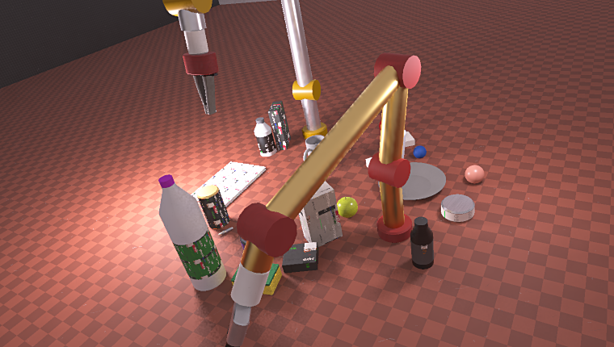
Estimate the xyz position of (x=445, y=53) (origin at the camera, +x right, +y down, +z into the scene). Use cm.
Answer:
(73.8, -63.8, 218.0)

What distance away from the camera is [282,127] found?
1551mm

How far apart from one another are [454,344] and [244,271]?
1.423ft

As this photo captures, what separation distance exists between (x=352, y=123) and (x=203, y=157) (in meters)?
1.012

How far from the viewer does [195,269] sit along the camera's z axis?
997 mm

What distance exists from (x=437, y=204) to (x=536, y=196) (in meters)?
0.262

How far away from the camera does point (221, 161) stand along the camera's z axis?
1606 mm

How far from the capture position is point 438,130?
150.1 centimetres

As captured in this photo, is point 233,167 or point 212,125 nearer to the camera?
point 233,167

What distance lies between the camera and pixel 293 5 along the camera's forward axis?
1375 millimetres

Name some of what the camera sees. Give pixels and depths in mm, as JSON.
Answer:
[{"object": "box", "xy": [301, 257], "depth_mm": 1030}, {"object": "bottle", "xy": [264, 138], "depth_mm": 1533}]

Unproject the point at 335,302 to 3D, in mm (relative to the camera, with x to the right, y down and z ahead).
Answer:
(65, 291, 927)

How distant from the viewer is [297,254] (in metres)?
1.042

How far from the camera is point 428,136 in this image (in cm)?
147.5

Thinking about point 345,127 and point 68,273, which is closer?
point 345,127

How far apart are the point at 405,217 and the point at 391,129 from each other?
272 millimetres

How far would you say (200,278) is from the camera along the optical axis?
1014 millimetres

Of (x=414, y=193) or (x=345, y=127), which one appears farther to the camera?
(x=414, y=193)
